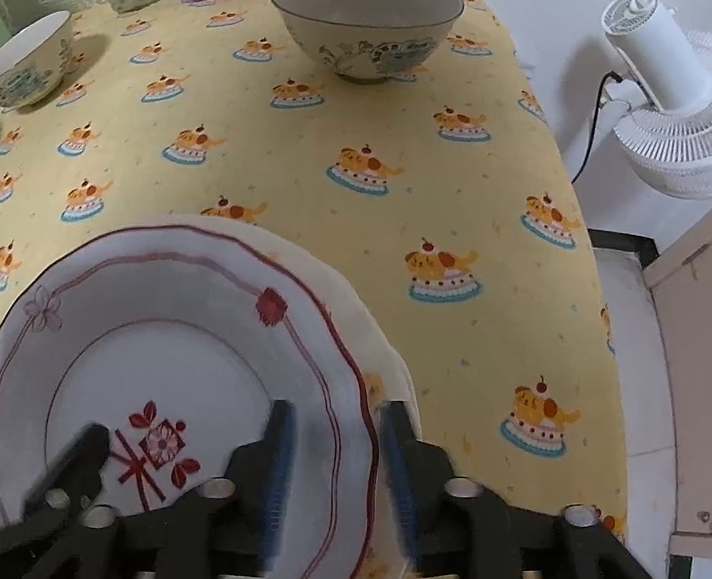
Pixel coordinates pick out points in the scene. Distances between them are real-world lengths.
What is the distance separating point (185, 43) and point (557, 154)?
0.331 meters

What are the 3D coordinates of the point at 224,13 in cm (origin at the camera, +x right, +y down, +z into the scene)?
(-12.9, -28.5, 31.5)

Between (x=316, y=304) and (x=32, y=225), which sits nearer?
(x=316, y=304)

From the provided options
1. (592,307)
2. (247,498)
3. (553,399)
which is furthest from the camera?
(592,307)

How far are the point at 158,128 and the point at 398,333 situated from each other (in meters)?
0.219

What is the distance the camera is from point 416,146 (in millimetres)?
234

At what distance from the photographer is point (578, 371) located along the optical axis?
17.7 centimetres

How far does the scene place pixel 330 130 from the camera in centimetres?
23.7

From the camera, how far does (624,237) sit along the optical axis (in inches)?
39.95

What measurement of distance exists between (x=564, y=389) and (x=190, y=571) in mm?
181

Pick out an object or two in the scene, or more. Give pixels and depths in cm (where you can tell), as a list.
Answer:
- cream plate (350, 325): 13.9 cm
- white fan (686, 111)

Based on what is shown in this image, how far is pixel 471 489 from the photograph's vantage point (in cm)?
7.5

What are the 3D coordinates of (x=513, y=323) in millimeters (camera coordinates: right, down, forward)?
(79, 16, 187)

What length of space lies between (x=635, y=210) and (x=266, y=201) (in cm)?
108.7

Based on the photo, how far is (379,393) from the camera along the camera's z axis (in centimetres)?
12.9

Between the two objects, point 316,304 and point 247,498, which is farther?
point 316,304

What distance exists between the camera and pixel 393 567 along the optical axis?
4.13 inches

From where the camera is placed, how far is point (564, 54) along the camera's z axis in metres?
0.499
